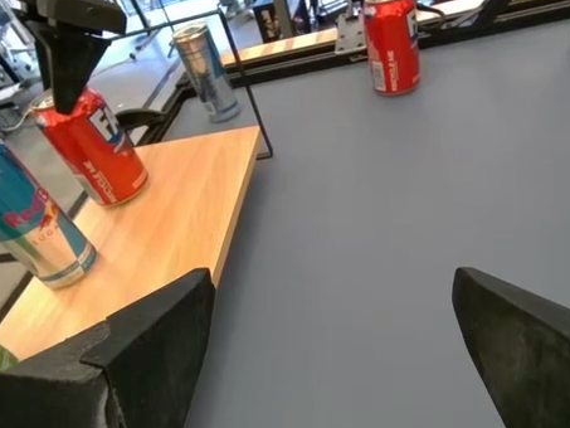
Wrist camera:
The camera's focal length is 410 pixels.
What's the camera's distance to the red can at (x=97, y=145) in millimetres? 406 millimeters
Do you think pixel (x=424, y=66) or pixel (x=49, y=173) is closer to the camera? pixel (x=424, y=66)
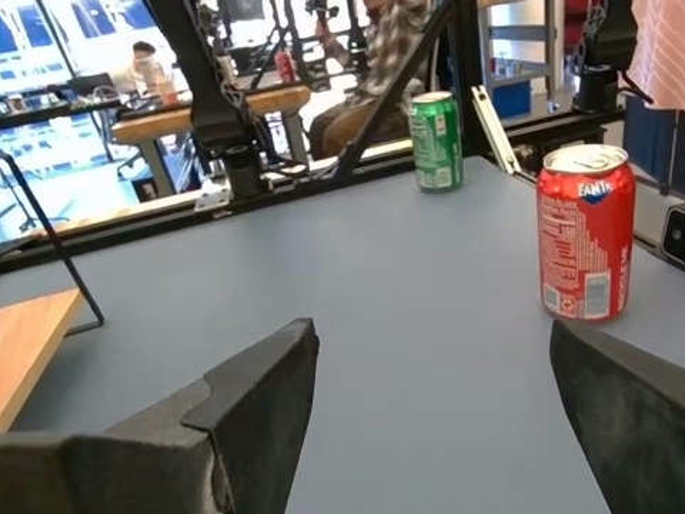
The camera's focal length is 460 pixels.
What's the camera's distance to pixel (x=316, y=484) in millimetres? 271 millimeters
Do you think the red can at (x=587, y=227) or pixel (x=280, y=212) is closer to the camera? the red can at (x=587, y=227)
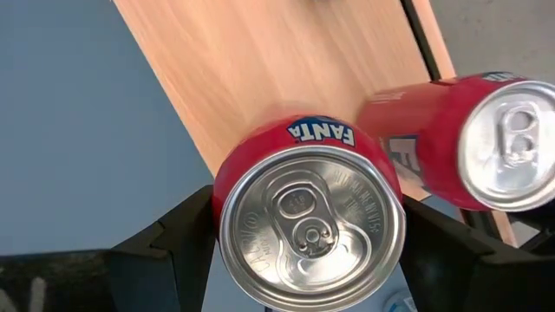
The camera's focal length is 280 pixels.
What's the camera's distance to the red can at (x=310, y=213) in millimetres? 81 millimeters
Do you think pixel (x=53, y=78) or pixel (x=176, y=35) is closer to the camera? pixel (x=176, y=35)
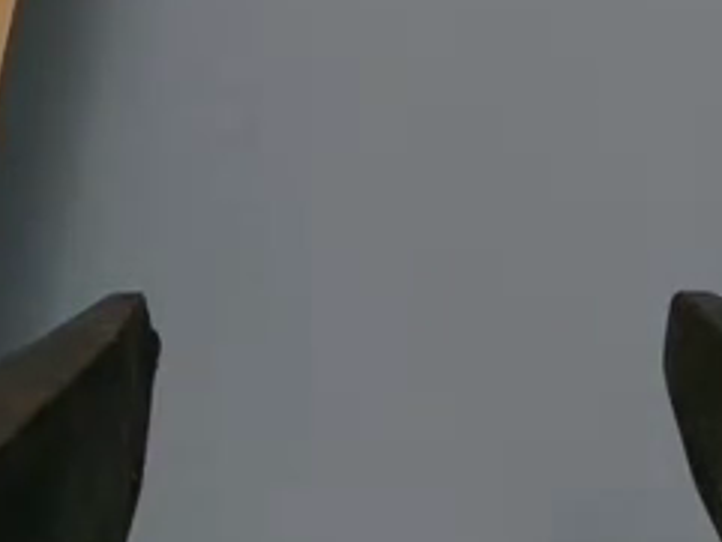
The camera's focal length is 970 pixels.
What's the camera's distance to pixel (x=298, y=480) in millimetres? 220 millimeters
Do you think pixel (x=411, y=390) or pixel (x=100, y=273) is closer to the camera? pixel (x=411, y=390)
